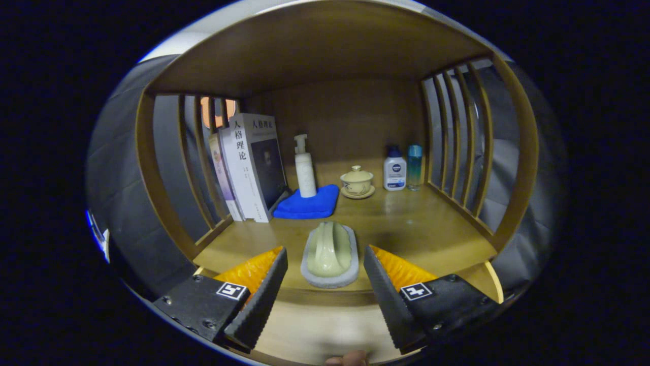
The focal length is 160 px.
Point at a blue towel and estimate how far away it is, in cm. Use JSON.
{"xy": [315, 207], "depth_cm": 35.0}
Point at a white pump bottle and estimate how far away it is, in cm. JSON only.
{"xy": [303, 156], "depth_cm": 40.7}
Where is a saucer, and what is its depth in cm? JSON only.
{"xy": [368, 193], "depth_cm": 39.3}
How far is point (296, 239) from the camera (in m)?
0.273
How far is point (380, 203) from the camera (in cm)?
37.4
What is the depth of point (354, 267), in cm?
17.3
